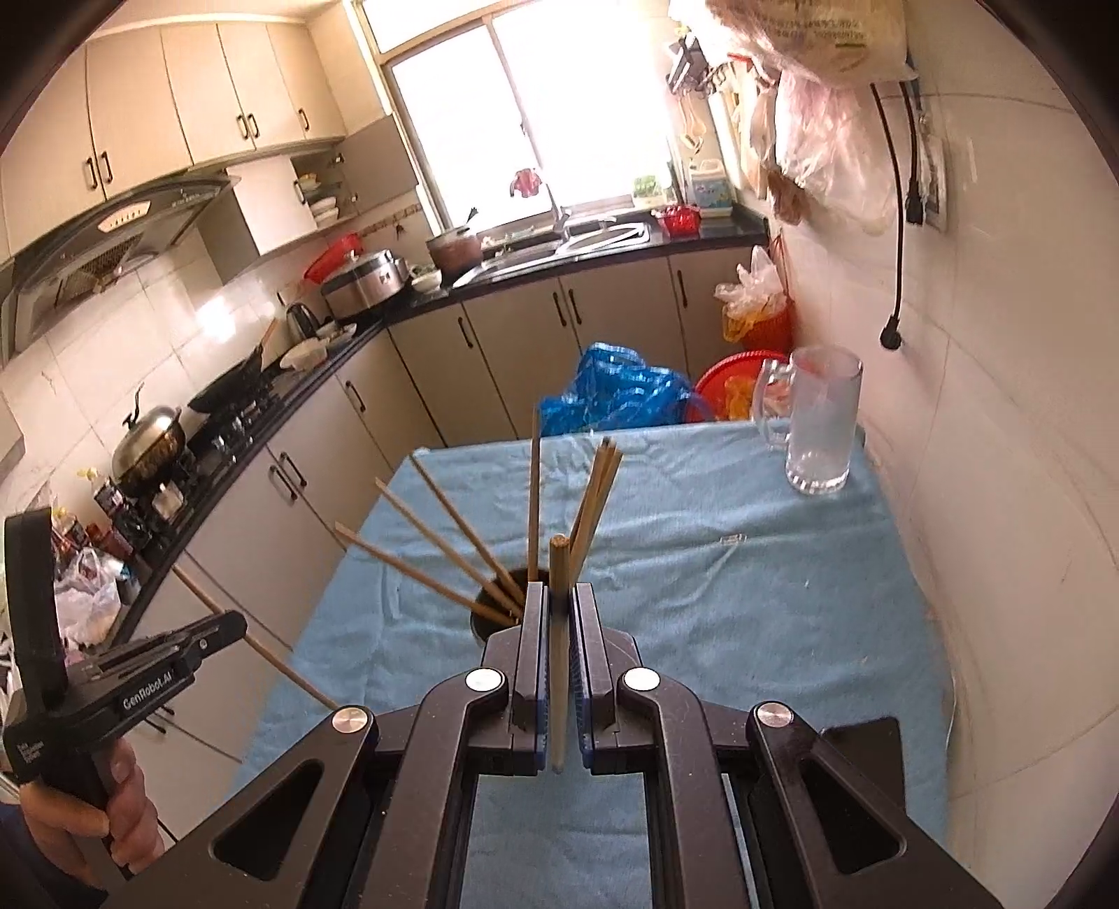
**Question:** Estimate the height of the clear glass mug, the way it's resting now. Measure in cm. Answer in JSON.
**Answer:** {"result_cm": 14}

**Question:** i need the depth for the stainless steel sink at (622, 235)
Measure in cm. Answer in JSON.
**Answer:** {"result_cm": 133}

